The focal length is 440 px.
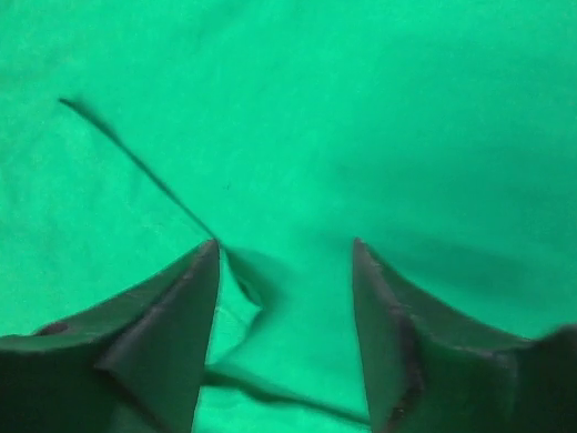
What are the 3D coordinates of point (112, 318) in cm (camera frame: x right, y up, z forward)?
(-3.3, -1.9, 8.4)

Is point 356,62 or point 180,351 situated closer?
point 180,351

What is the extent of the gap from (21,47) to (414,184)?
22.2 cm

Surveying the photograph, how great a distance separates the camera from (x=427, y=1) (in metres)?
0.196

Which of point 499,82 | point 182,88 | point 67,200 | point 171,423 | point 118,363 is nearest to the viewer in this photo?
point 118,363

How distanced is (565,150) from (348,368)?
0.146 meters

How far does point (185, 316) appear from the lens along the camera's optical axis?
109mm

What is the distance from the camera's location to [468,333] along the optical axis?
7.3 cm

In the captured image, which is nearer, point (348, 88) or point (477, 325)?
point (477, 325)

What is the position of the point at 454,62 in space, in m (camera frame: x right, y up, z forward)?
(0.077, 0.071, 0.197)

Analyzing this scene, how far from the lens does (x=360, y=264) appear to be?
12.9cm

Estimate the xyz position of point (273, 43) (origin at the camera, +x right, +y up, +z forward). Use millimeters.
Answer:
(-7, 85, 212)

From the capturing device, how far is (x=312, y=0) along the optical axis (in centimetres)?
20.6

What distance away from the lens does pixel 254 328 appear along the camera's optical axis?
9.08 inches

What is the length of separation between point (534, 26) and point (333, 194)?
0.119 m

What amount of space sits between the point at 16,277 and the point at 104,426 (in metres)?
0.227

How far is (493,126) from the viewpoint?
0.197 metres

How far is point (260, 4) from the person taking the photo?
0.211 metres

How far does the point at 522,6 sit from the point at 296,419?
22.8 cm

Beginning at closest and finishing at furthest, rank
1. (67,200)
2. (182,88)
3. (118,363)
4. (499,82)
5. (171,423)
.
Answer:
(118,363) → (171,423) → (499,82) → (182,88) → (67,200)

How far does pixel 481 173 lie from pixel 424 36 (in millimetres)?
69

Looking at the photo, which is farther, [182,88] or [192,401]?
[182,88]

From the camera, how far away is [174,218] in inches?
9.18
